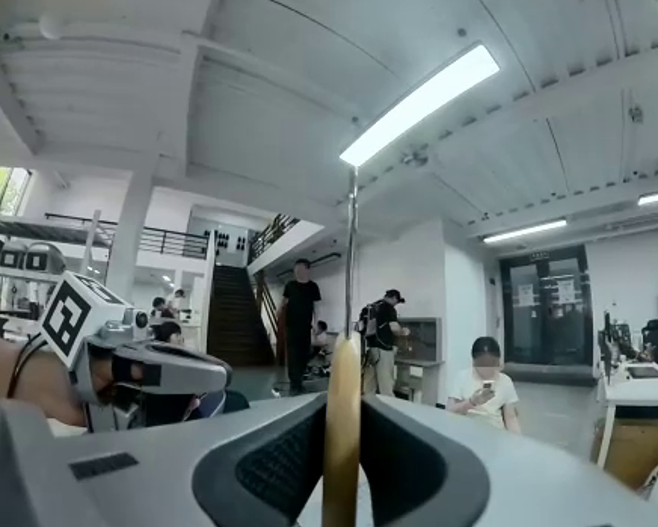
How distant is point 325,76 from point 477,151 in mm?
1577

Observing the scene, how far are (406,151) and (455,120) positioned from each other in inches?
22.48

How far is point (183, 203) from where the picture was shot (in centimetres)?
770.2

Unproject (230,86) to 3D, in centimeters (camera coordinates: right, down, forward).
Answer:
(-76.7, -134.0, 145.1)

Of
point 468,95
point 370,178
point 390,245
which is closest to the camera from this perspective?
point 468,95

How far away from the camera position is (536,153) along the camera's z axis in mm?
1639

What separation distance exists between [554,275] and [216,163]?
5.926 meters

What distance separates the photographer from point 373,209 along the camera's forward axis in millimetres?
3241

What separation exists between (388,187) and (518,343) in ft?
14.141

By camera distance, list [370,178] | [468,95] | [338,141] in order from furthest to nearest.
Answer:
[370,178], [338,141], [468,95]

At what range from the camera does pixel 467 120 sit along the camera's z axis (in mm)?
1548

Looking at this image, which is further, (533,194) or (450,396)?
(533,194)

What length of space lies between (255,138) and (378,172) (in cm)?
133.7

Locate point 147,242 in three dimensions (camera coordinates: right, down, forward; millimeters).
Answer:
(-6196, -811, 6754)

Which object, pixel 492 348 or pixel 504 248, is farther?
pixel 504 248

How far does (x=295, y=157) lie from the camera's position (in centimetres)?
231.9

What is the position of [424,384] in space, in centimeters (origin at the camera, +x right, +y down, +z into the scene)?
(119.7, 152.4, 247.0)

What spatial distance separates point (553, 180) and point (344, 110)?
8.320 feet

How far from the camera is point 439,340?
2.721m

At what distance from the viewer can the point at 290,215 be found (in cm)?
300.8

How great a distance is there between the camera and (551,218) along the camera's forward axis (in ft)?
7.555

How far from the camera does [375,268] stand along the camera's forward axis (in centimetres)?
414.5

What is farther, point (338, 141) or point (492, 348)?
point (338, 141)
